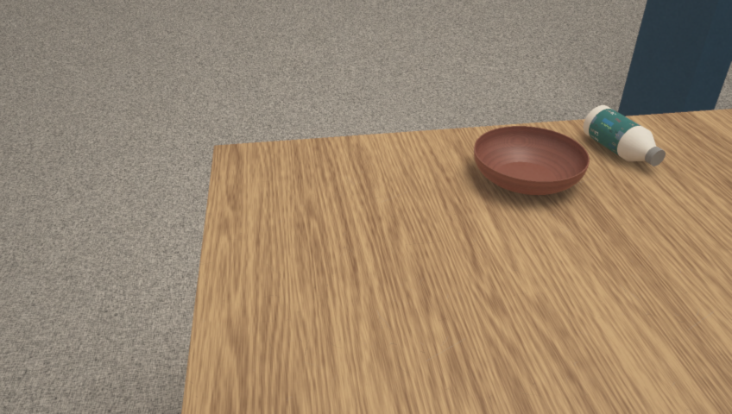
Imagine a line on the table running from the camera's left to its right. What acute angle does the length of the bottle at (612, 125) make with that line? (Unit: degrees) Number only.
67
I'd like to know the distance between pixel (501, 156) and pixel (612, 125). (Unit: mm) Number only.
198
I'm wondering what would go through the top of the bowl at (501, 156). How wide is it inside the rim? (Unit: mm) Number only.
176
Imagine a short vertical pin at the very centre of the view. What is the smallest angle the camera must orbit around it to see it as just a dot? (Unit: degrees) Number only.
55
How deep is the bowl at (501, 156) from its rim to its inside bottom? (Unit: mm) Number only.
48
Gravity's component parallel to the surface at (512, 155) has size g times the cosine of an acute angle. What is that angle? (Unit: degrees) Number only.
61
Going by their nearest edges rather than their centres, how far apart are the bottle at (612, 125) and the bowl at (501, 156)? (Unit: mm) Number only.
83
